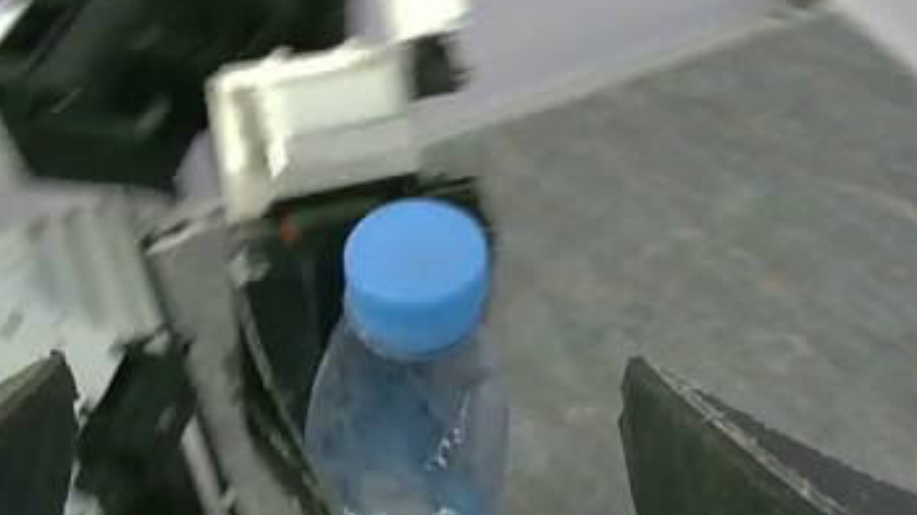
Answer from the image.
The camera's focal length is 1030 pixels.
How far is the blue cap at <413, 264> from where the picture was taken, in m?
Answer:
About 0.228 m.
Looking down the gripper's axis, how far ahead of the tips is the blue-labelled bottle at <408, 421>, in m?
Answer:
About 0.050 m.
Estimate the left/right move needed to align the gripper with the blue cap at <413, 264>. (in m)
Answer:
0.014 m right.
